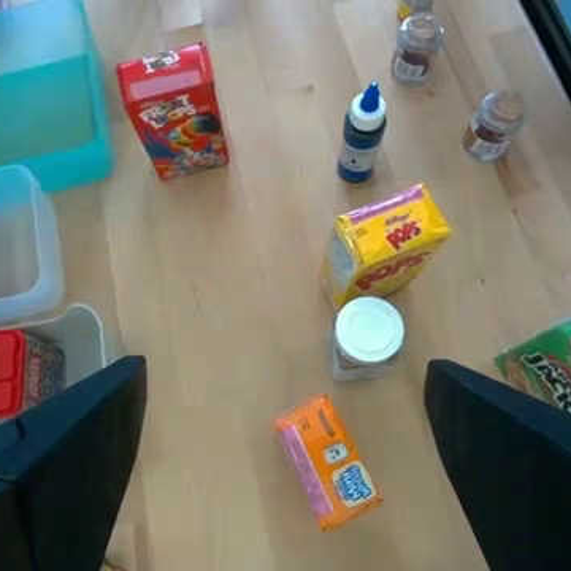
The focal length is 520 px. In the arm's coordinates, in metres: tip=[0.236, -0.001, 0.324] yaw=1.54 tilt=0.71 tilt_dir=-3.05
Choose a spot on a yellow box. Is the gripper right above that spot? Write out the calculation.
Yellow box: pixel (387, 235)
Where the gripper would land: (290, 444)
Offset right in the image ≈ 0.069 m
Offset up in the image ≈ 0.132 m
Image right, in the arm's axes = (cos(yaw), sin(yaw)) = (cos(1.54), sin(1.54)) = (0.031, 1.000)
Image up, in the arm's axes = (-sin(yaw), cos(yaw)) = (-1.000, 0.031)
Move = offset right · image right + offset up · image up = 0.069 · (0.031, 1.000) + 0.132 · (-1.000, 0.031) = (-0.130, 0.073) m
New position = tip + move = (0.236, -0.001) + (-0.130, 0.073) = (0.106, 0.072) m
Distance to move = √((-0.130)² + 0.073²) = 0.149 m
Lined up (within 0.02 m)? 0.149 ≥ 0.02, so no
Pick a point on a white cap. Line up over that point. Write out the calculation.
White cap: pixel (367, 324)
Where the gripper would land: (290, 444)
Offset right in the image ≈ 0.053 m
Offset up in the image ≈ 0.078 m
Image right, in the arm's axes = (cos(yaw), sin(yaw)) = (cos(1.54), sin(1.54)) = (0.031, 1.000)
Image up, in the arm's axes = (-sin(yaw), cos(yaw)) = (-1.000, 0.031)
Move = offset right · image right + offset up · image up = 0.053 · (0.031, 1.000) + 0.078 · (-1.000, 0.031) = (-0.076, 0.055) m
New position = tip + move = (0.236, -0.001) + (-0.076, 0.055) = (0.160, 0.054) m
Distance to move = √((-0.076)² + 0.055²) = 0.094 m
Already lined up (within 0.02 m)? 0.094 ≥ 0.02, so no
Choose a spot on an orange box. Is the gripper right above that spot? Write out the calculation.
Orange box: pixel (318, 443)
Where the gripper would land: (290, 444)
Offset right in the image ≈ 0.016 m
Offset up in the image ≈ 0.000 m
Image right, in the arm's axes = (cos(yaw), sin(yaw)) = (cos(1.54), sin(1.54)) = (0.031, 1.000)
Image up, in the arm's axes = (-sin(yaw), cos(yaw)) = (-1.000, 0.031)
Move = offset right · image right + offset up · image up = 0.016 · (0.031, 1.000) + 0.000 · (-1.000, 0.031) = (0.000, 0.016) m
New position = tip + move = (0.236, -0.001) + (0.000, 0.016) = (0.236, 0.015) m
Distance to move = √(0.000² + 0.016²) = 0.016 m
Lined up (within 0.02 m)? 0.016 < 0.02, so yes
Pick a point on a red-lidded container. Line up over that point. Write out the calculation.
Red-lidded container: pixel (15, 364)
Where the gripper would land: (290, 444)
Offset right in the image ≈ -0.204 m
Offset up in the image ≈ 0.061 m
Image right, in the arm's axes = (cos(yaw), sin(yaw)) = (cos(1.54), sin(1.54)) = (0.031, 1.000)
Image up, in the arm's axes = (-sin(yaw), cos(yaw)) = (-1.000, 0.031)
Move = offset right · image right + offset up · image up = -0.204 · (0.031, 1.000) + 0.061 · (-1.000, 0.031) = (-0.067, -0.202) m
New position = tip + move = (0.236, -0.001) + (-0.067, -0.202) = (0.169, -0.203) m
Distance to move = √((-0.067)² + (-0.202)²) = 0.213 m
Already lined up (within 0.02 m)? 0.213 ≥ 0.02, so no
